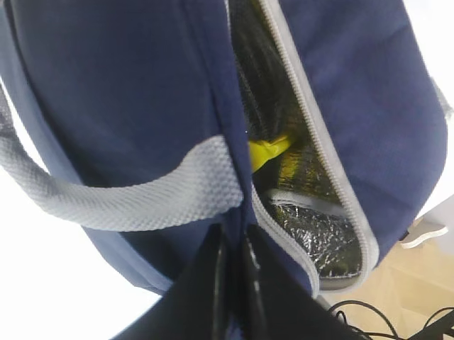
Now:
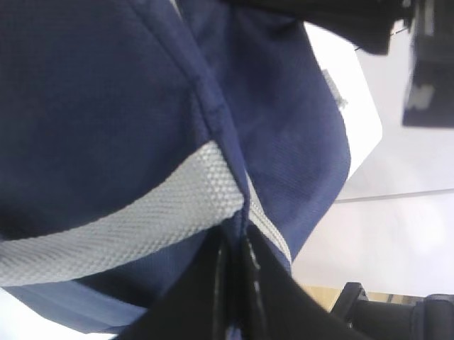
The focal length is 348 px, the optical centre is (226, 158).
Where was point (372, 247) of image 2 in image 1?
out of view
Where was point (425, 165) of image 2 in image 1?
out of view
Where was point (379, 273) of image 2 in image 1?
out of view
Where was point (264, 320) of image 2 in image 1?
on the gripper
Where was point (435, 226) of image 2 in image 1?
out of view
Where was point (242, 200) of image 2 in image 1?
moved
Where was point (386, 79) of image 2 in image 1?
out of view
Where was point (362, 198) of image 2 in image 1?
out of view
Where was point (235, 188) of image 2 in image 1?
moved
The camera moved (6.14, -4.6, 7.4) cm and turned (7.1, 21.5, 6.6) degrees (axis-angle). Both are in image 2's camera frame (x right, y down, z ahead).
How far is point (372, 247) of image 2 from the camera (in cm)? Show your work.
In image 1: out of view, so can't triangulate
Depth ~ 115.7 cm
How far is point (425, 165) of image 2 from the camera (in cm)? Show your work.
In image 1: out of view, so can't triangulate
Depth ~ 88.4 cm
